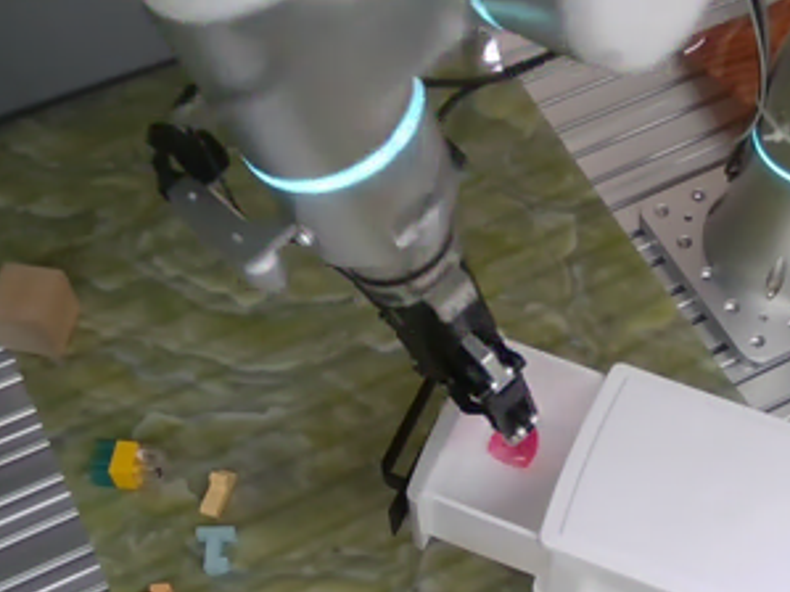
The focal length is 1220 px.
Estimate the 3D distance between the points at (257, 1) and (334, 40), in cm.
4.3
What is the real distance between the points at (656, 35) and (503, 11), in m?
0.07
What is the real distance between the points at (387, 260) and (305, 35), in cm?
15.7
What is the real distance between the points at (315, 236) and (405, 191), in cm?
5.9
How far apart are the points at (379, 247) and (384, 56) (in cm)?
11.2
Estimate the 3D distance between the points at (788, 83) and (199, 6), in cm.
63.2
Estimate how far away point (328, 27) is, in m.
0.54
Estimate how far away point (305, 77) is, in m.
0.55
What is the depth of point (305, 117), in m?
0.57
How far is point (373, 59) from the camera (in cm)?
57.1
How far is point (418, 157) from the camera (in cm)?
63.3
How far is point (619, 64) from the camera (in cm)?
55.1
